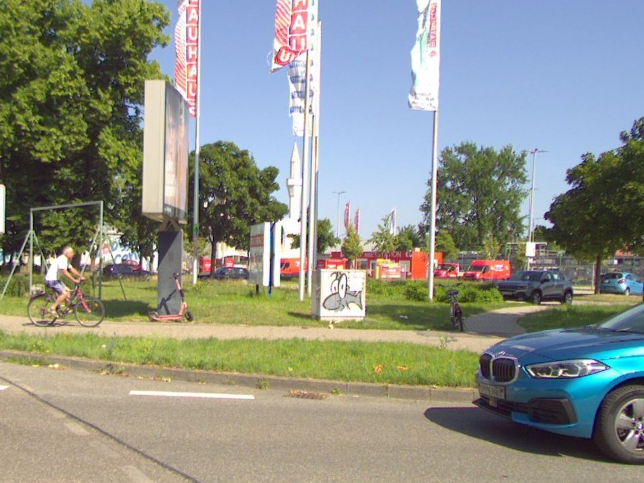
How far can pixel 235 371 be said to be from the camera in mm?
8857

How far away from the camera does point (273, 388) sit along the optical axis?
27.7 feet

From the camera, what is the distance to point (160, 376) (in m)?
8.88

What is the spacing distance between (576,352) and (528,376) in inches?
17.8

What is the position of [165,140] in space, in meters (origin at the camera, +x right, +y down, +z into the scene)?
(-3.45, -2.16, 14.57)

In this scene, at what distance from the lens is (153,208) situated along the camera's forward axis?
1437cm

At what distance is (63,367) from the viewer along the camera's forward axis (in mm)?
9201

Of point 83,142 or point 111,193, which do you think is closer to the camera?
point 83,142

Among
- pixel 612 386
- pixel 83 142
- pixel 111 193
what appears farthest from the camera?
pixel 111 193

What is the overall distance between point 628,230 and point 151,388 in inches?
895

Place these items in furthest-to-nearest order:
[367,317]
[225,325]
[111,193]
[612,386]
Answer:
[111,193] > [367,317] > [225,325] > [612,386]

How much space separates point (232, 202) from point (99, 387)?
1376 inches

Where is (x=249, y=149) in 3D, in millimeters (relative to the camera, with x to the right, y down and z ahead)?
(-4496, -5392, 41000)

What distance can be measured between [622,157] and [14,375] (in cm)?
2637

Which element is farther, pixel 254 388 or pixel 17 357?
pixel 17 357

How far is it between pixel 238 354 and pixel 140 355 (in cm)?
142

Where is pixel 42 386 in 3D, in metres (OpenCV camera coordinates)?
(-3.34, 1.68, 7.56)

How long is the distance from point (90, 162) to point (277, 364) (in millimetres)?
35494

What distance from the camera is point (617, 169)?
26.8 m

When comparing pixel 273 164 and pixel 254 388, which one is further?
pixel 273 164

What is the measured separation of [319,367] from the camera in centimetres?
909

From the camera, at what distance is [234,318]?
53.4 ft

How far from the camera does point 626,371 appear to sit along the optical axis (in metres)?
5.90
